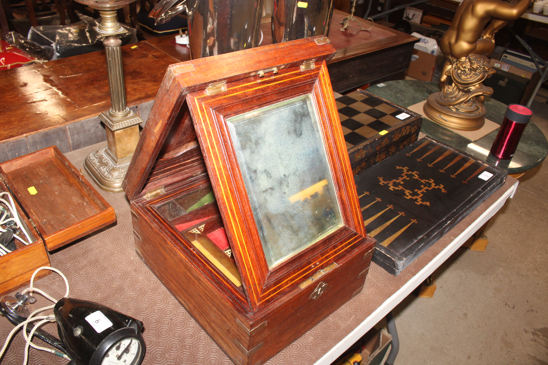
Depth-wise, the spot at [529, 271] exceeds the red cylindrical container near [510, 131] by 39 centimeters.
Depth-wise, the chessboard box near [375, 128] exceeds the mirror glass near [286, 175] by 43 centimeters.
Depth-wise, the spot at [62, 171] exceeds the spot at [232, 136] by 37 centimeters.
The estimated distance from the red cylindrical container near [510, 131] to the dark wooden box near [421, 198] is 36 centimeters.
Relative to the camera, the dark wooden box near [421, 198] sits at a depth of 114 centimeters.
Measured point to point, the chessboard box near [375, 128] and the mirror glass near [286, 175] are 50 centimeters apart.
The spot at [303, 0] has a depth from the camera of 135 centimeters.
